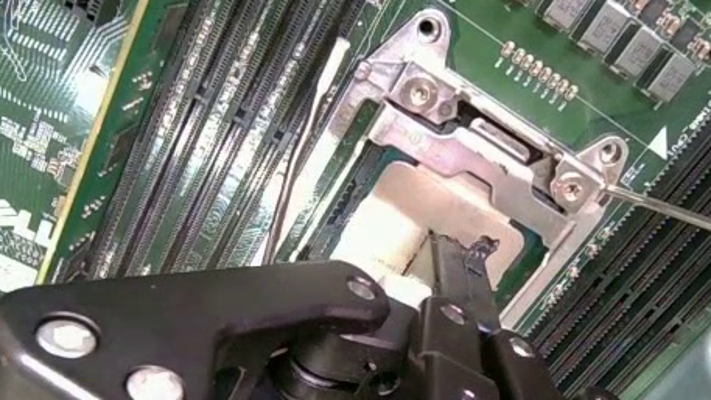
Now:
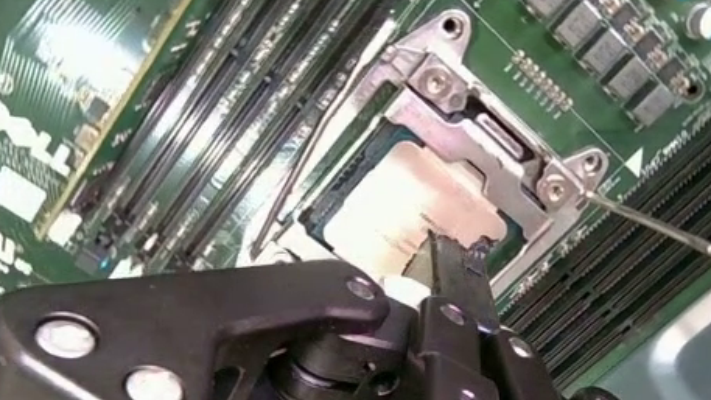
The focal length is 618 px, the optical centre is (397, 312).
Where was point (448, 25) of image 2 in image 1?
[424, 27]
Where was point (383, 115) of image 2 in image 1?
[367, 138]
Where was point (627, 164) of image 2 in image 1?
[651, 146]
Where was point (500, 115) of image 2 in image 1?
[496, 118]
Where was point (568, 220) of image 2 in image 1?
[592, 219]
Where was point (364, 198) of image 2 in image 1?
[362, 229]
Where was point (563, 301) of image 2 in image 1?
[600, 306]
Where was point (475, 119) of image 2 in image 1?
[469, 125]
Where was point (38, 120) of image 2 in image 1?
[14, 198]
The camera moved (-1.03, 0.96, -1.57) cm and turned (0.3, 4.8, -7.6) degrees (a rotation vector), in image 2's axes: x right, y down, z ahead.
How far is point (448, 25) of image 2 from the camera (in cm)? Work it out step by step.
Match in image 1: (424, 27)
Lens distortion: small
Corrected for the turn = (424, 27) rotated by (-0.3, -4.8, 7.6) degrees = (409, 34)
Disparity in x = 409 - 448 = -39 px
Pixels from centre = 409 - 397 = 12 px
Depth = (focal length × move right - pixels from centre × move ahead) / disparity = (618 × (-1.03) - 12 × (-1.57)) / (-39) = (-636.54 - (-18.84)) / (-39) = -617.7 / (-39) = 15.8 cm
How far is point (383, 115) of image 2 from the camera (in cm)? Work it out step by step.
Match in image 1: (367, 138)
Lens distortion: small
Corrected for the turn = (367, 138) rotated by (-0.3, -4.8, 7.6) degrees = (338, 135)
Disparity in x = 338 - 383 = -45 px
Pixels from centre = 338 - 397 = -59 px
Depth = (focal length × move right - pixels from centre × move ahead) / disparity = (618 × (-1.03) - (-59) × (-1.57)) / (-45) = (-636.54 - 92.63) / (-45) = -729.17 / (-45) = 16.2 cm
